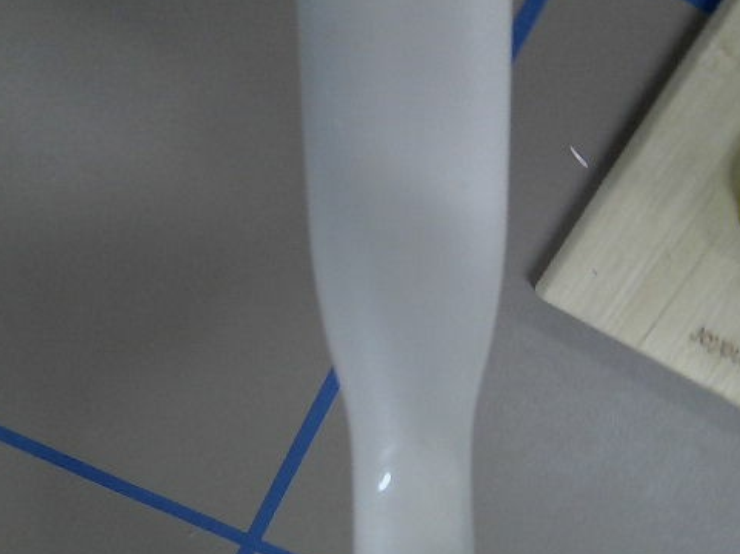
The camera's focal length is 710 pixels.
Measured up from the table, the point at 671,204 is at two centimetres.
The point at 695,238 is two centimetres above the table.
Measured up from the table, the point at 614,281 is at two centimetres.
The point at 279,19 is zero centimetres above the table.
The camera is forty centimetres above the table.
